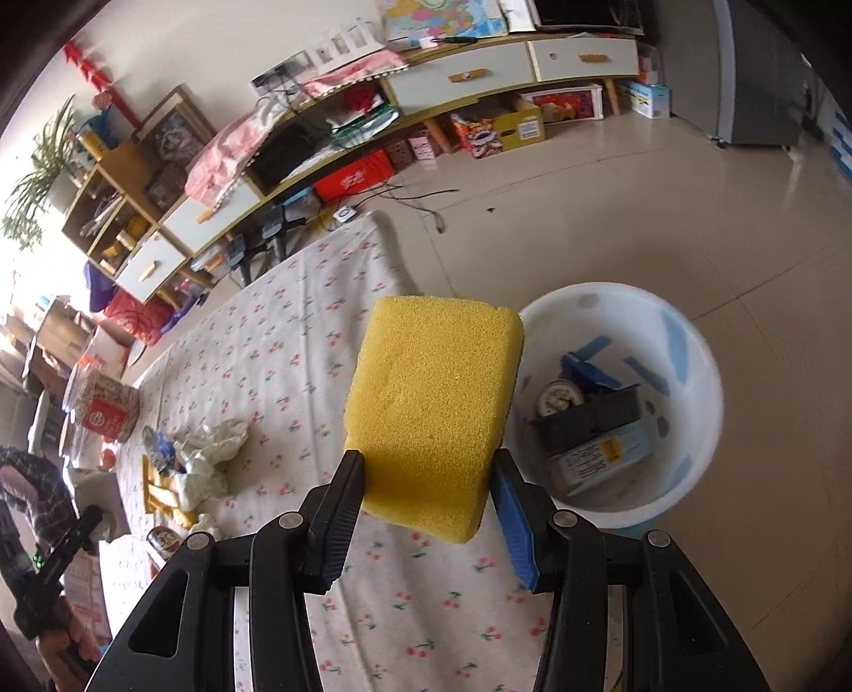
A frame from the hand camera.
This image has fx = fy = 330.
Prompt: Which side should I shove the round white plastic bin at x=619, y=328 from, left or right, so it slides out of the frame across the closer side edge?
Response: left

Prompt: Which way, right or left, should you tell someone standing behind the camera and facing the same way to turn so the round white plastic bin at x=619, y=328 is straight ahead?
Response: right

